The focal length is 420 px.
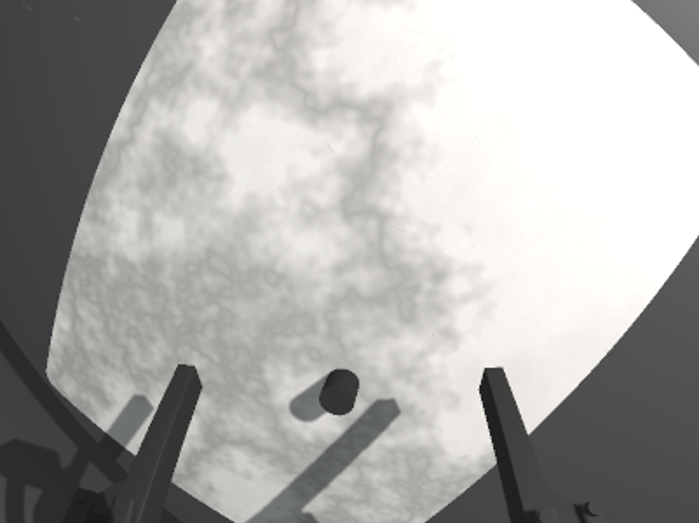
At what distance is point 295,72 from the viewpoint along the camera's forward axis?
158 mm

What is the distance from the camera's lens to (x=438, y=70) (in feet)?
0.49

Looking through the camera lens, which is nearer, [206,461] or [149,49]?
[149,49]

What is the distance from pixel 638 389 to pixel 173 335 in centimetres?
23.9

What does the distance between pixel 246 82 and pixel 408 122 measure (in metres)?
0.07

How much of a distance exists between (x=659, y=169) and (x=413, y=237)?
11.2 centimetres

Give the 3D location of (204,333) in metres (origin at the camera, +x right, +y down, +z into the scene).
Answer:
(-0.072, 0.036, 0.199)

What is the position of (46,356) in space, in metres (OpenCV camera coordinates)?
(-0.208, 0.063, 0.232)

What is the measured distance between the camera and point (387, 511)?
0.704 ft

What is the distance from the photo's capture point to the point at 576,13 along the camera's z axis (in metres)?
0.13

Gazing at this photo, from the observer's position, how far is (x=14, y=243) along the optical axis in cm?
21.1

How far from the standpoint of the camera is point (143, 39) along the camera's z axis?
0.538 feet

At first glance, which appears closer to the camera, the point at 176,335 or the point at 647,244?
the point at 647,244

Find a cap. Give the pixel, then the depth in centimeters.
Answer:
(339, 391), 17.7 centimeters

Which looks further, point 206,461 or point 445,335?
point 206,461

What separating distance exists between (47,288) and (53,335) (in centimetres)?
3.3

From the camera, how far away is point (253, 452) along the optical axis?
21.7cm

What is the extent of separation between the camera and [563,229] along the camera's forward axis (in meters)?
0.16
